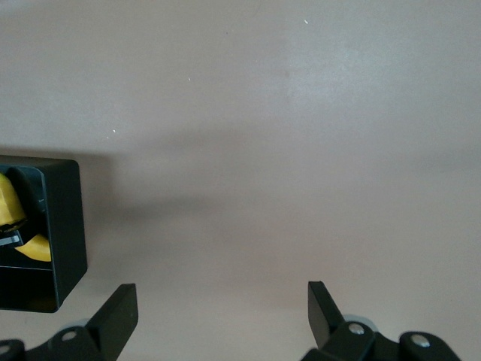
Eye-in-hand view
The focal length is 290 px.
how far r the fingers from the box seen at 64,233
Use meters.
Around 0.413 meters, I'd say.
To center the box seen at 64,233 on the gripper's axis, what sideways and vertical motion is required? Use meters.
It's 0.275 meters to the left and 0.059 meters down in the gripper's frame.
